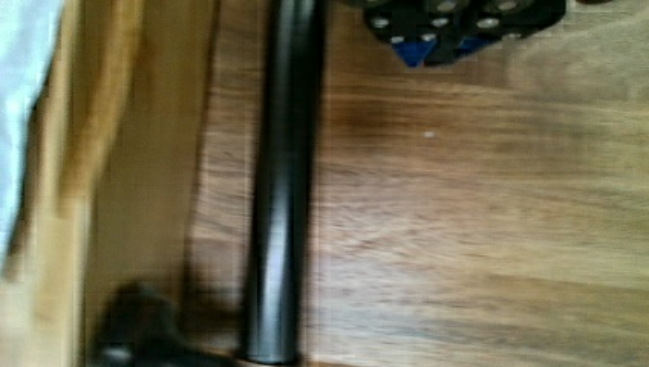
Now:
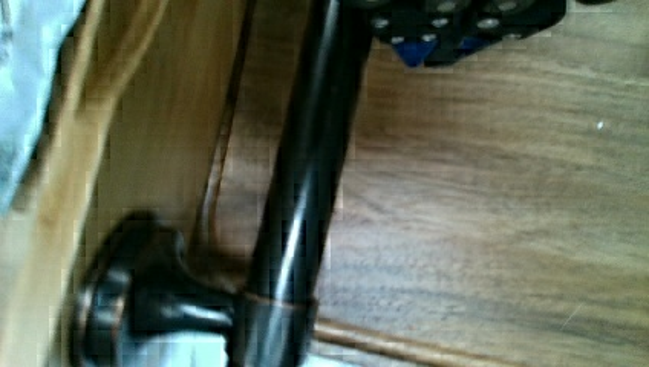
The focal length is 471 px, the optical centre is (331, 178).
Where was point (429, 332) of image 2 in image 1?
hidden
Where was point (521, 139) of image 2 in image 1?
[358, 154]
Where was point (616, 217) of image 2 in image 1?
[451, 221]
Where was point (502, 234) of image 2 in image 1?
[346, 245]
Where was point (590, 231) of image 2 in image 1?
[427, 235]
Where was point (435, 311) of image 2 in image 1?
hidden
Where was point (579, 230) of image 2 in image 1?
[417, 235]
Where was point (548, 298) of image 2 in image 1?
[392, 302]
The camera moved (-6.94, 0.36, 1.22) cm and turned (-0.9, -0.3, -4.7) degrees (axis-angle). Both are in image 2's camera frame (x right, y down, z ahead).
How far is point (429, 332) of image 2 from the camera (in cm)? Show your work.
In image 1: hidden, so can't triangulate
Depth: about 20.6 cm
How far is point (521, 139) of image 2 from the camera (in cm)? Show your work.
In image 1: (358, 154)
Lens distortion: small
Without the rotation = (358, 154) rotated by (0.9, 0.3, 4.7) degrees = (363, 149)
Shift in x = 363 - 521 = -158 px
Pixels from centre = 363 - 331 = 32 px
Depth = (focal length * move right - pixels from centre * move ahead) / shift = (471 * (-6.94) - 32 * 1.22) / (-158) = (-3268.74 - 39.04) / (-158) = -3307.78 / (-158) = 20.9 cm
